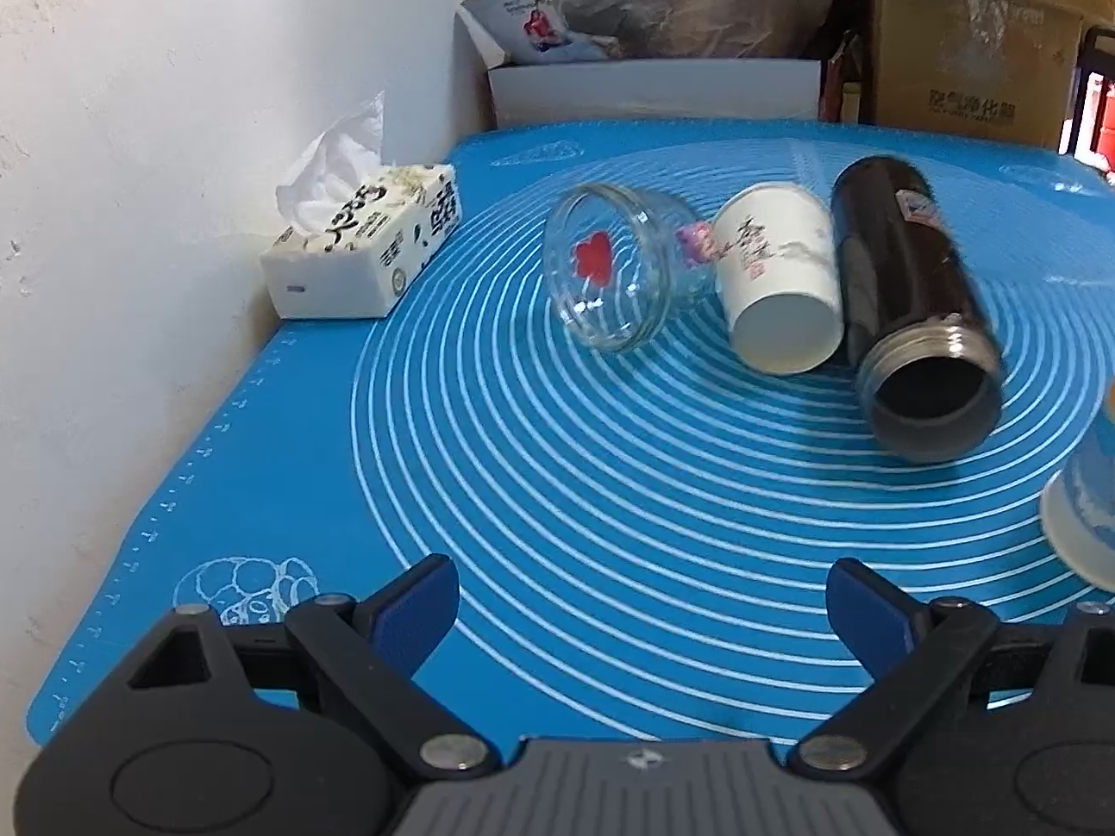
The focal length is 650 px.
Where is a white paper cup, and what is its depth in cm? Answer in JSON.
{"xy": [780, 281], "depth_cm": 26.8}
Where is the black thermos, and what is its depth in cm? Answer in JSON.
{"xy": [914, 307], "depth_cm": 23.3}
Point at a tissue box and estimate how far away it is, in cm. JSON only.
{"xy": [362, 246], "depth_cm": 33.0}
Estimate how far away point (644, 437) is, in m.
0.273
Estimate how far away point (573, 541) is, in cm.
23.4
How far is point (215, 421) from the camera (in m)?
0.300
